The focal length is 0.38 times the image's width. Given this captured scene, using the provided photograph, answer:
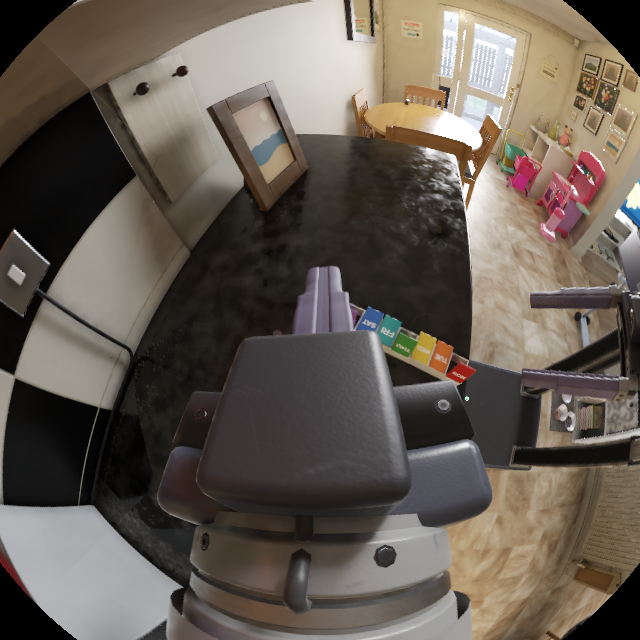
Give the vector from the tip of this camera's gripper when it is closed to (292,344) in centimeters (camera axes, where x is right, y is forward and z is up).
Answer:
(-0.9, -11.7, -3.4)

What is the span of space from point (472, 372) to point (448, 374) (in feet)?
0.126

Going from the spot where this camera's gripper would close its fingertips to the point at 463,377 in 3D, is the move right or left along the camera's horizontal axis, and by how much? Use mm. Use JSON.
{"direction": "right", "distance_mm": 194}

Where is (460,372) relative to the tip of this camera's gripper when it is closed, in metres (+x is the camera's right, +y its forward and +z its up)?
(0.186, 0.117, -0.100)

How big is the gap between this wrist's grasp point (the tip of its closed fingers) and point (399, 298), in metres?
0.268

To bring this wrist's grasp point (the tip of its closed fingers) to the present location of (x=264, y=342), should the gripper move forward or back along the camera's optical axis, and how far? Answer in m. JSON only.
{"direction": "back", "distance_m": 0.116}

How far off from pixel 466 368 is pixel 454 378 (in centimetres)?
3.5

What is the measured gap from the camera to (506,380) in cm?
89.1

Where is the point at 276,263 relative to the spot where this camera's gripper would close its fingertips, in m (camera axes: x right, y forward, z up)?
(-0.088, 0.291, 0.081)

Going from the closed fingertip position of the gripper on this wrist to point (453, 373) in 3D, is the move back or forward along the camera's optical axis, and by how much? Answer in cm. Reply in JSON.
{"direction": "forward", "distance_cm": 12.7}

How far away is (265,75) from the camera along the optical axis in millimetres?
456

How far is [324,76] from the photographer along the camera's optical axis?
755 mm

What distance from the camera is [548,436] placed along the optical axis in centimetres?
90.8

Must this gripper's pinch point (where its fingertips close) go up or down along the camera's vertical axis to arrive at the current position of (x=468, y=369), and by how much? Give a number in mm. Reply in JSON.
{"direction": "down", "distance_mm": 94}

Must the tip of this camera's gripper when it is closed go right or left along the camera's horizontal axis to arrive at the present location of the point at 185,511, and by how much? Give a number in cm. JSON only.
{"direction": "left", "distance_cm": 3.4}

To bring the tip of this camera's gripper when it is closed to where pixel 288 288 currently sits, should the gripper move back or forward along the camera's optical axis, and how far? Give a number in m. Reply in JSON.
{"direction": "forward", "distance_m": 0.262}

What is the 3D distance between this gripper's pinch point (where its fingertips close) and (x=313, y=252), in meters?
0.312

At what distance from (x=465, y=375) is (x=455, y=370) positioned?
0.017 metres

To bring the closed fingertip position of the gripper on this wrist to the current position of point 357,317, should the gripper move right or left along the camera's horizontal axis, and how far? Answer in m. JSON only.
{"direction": "right", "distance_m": 0.058}

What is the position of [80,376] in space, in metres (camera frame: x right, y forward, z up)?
(-0.429, 0.273, -0.101)
